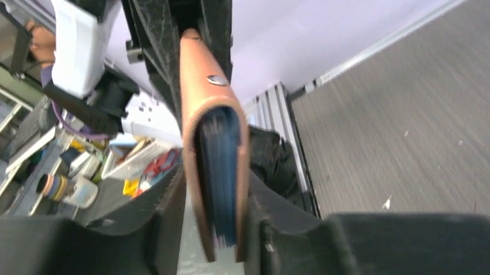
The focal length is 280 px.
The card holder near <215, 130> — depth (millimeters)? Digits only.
91
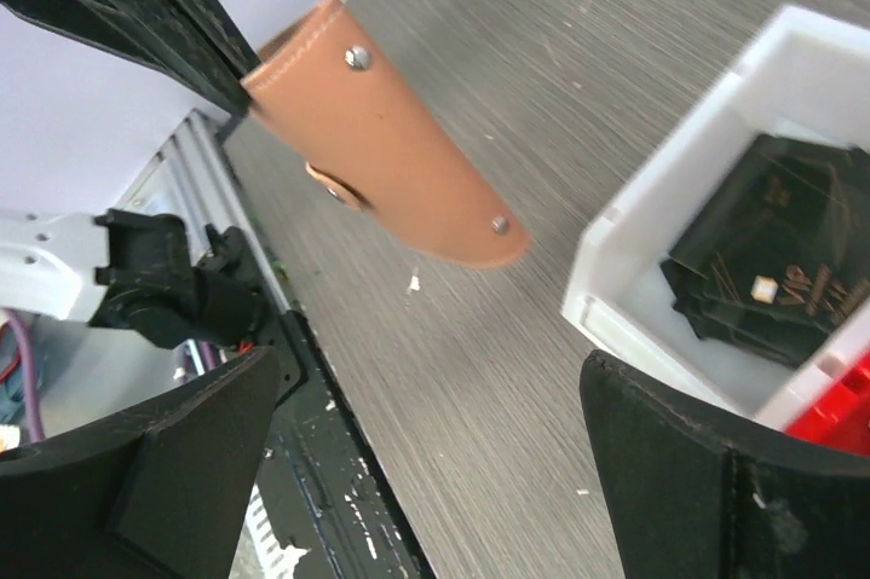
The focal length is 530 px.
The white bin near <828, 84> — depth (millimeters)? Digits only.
246
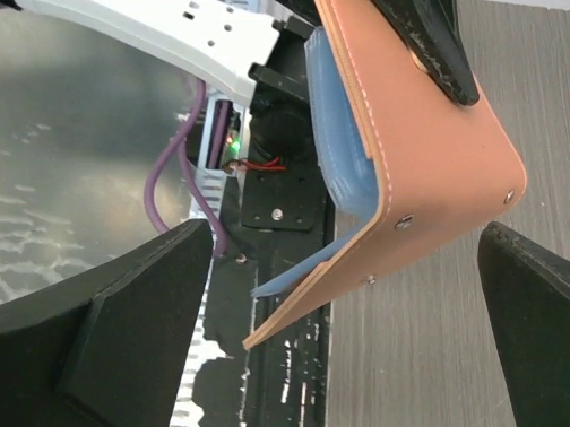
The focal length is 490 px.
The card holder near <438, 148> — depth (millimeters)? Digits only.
157
